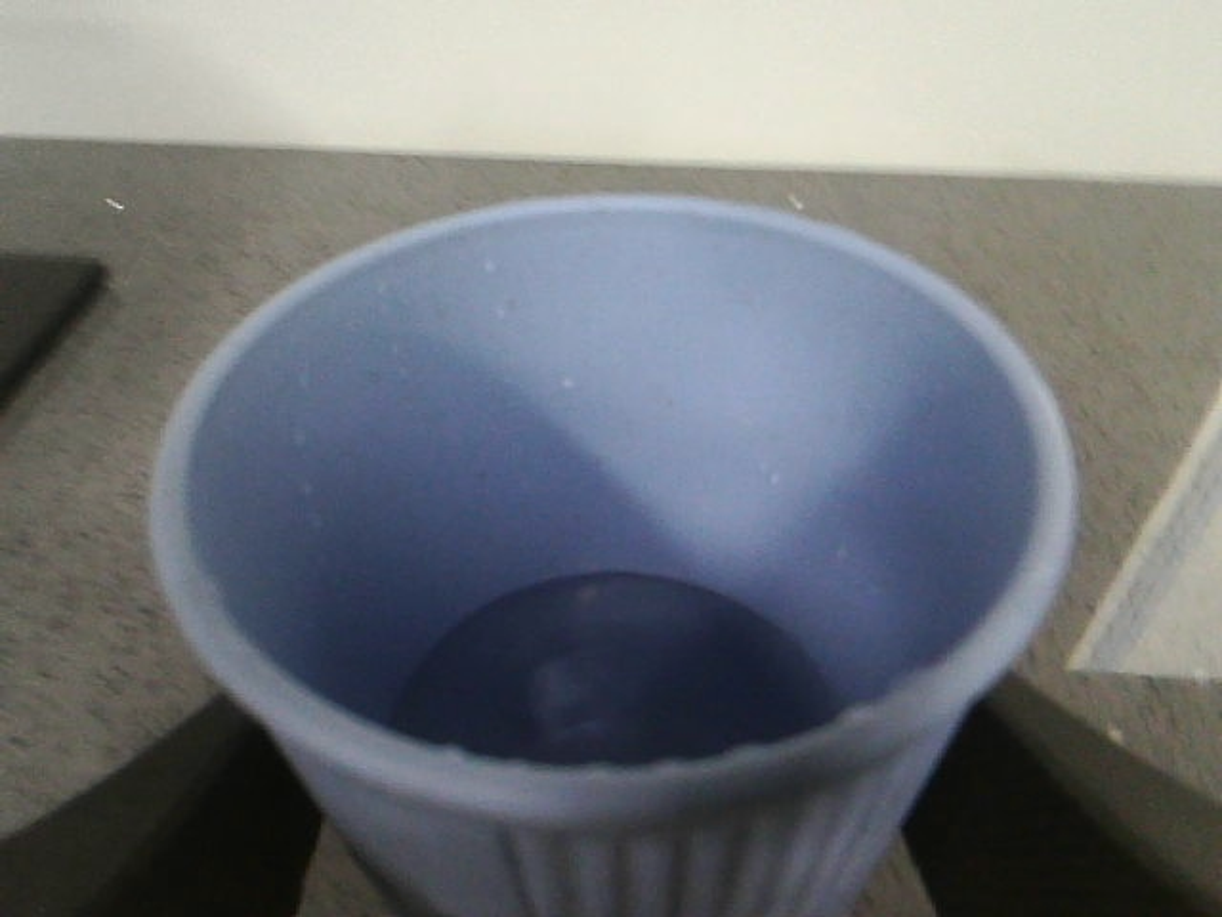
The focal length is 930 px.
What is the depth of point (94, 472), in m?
0.265
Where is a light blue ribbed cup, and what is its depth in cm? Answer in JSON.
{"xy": [732, 400], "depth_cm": 13.8}
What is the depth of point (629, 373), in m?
0.142
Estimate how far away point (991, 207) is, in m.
0.377
